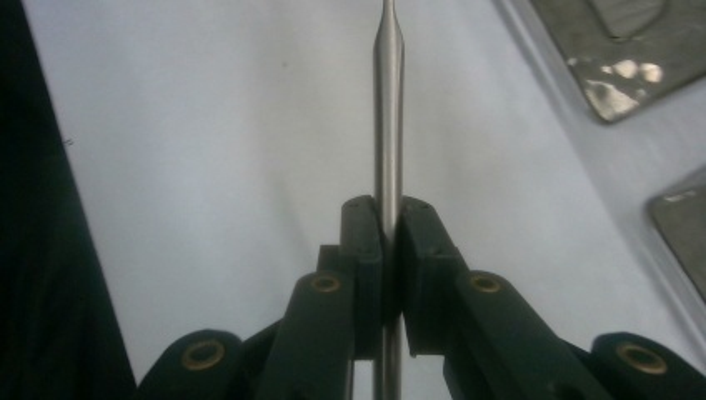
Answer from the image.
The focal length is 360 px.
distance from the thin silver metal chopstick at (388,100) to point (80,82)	0.16 m
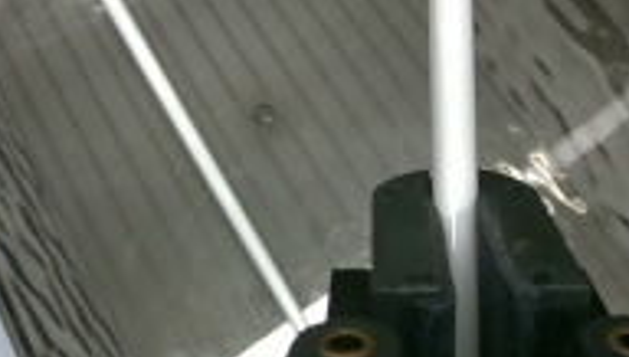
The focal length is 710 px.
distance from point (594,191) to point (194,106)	0.14 m
